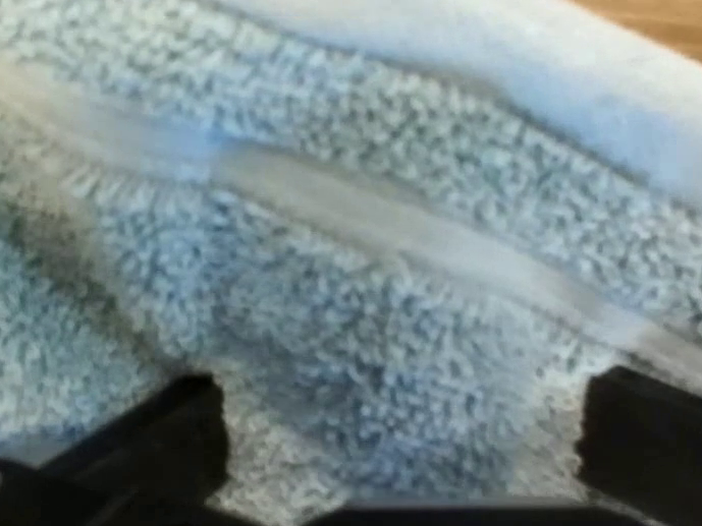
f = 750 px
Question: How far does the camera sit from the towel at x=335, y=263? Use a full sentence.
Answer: Relative to the camera, the towel at x=335, y=263 sits at a depth of 13.4 cm.

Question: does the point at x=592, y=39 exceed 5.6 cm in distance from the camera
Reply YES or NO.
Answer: YES

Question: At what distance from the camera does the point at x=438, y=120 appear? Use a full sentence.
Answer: The depth of the point at x=438, y=120 is 13.2 cm.

